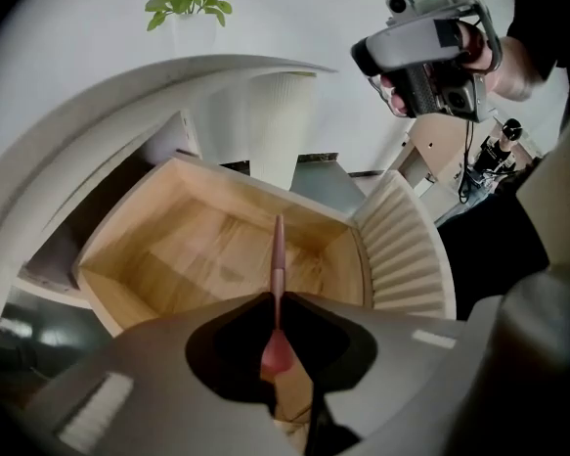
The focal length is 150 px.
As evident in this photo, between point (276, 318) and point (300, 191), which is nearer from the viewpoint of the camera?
point (276, 318)

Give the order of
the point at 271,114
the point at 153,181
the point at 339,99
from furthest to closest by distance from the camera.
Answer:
the point at 339,99
the point at 271,114
the point at 153,181

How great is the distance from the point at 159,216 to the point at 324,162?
4.318 ft

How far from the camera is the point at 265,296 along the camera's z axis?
0.314ft

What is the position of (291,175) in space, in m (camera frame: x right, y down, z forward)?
(0.044, -0.325, 0.881)

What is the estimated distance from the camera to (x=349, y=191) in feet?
3.681

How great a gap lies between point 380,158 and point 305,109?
4.676 ft

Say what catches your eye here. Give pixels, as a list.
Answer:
- thin pink pen [278, 251]

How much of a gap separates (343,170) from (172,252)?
1394 mm

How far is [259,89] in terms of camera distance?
1.450 feet

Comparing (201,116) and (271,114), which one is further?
(201,116)

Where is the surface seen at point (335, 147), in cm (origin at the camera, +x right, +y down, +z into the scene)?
(45.8, -71.5, 117.6)

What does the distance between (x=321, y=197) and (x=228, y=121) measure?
0.778 metres

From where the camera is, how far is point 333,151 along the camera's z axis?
120.9 cm

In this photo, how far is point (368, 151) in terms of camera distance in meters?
1.324

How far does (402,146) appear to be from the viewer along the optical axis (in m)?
1.386

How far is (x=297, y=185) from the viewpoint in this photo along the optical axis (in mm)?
1041

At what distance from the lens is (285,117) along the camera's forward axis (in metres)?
0.538
